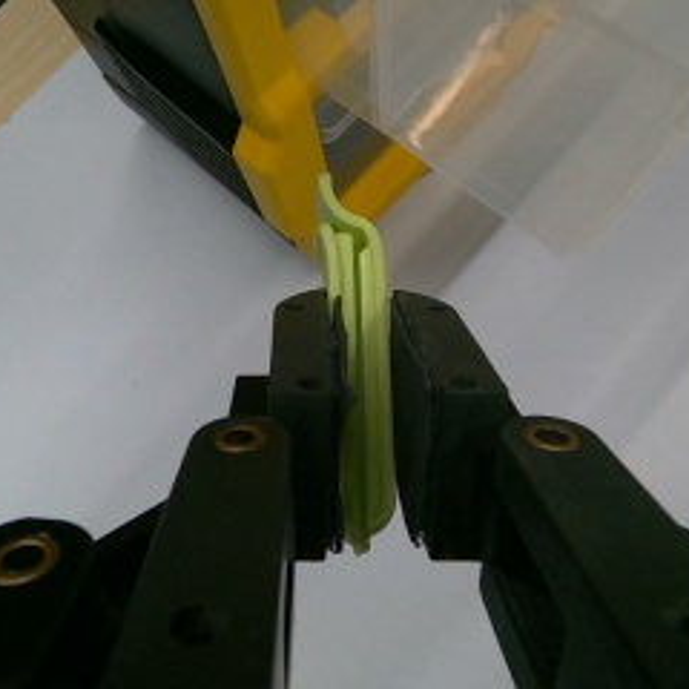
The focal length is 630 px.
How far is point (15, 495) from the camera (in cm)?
29.6
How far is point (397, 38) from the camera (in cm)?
15.0
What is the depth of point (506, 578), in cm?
7.5
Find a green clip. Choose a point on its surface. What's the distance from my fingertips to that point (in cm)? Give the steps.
Where the fingertips would meet: at (374, 355), depth ≈ 11.2 cm
Green clip: at (360, 388), depth ≈ 9.3 cm
Ahead = object depth - fingertip depth = 9.3 - 11.2 = -1.9 cm
Right of the fingertips ≈ -0.4 cm
Down from the fingertips ≈ 0.5 cm
Distance = √(ahead² + right² + down²) = √((-1.9)² + (-0.4)² + 0.5²) = 2.0 cm
